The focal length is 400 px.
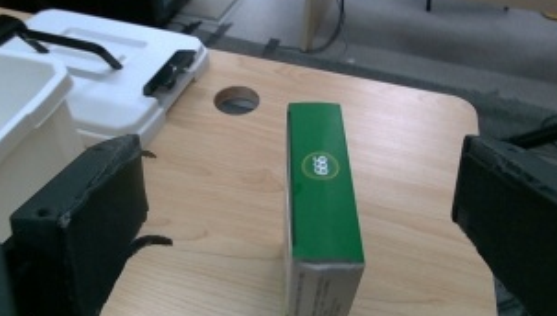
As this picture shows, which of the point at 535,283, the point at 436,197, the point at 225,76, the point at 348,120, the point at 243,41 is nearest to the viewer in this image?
the point at 535,283

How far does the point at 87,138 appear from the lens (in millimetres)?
362

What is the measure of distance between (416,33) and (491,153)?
1913 millimetres

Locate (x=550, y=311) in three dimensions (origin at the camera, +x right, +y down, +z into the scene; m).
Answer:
(0.045, 0.025, 0.069)

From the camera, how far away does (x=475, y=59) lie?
1691 millimetres

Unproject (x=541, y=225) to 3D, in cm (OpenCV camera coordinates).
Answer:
(4.5, 1.1, 6.9)

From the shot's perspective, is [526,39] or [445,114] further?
[526,39]

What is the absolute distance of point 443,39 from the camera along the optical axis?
1.79 m

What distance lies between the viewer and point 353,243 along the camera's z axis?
152 mm

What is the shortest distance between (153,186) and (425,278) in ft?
0.75

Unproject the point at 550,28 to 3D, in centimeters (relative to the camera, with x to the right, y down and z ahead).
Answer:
(130.1, -62.2, 190.2)

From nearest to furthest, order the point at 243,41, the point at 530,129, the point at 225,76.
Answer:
the point at 225,76 < the point at 530,129 < the point at 243,41

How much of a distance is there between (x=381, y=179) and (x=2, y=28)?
1.477 feet

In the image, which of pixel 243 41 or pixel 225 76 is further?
pixel 243 41

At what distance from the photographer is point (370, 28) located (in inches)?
72.02

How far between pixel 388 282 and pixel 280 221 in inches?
3.63

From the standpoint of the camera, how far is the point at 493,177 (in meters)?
0.08

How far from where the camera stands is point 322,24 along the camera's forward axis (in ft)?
5.99

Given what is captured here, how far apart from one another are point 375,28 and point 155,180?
1.70 m

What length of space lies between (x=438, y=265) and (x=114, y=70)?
353 millimetres

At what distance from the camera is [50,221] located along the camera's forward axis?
6.0 centimetres

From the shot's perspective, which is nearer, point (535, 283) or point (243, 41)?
point (535, 283)

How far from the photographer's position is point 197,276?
0.29m
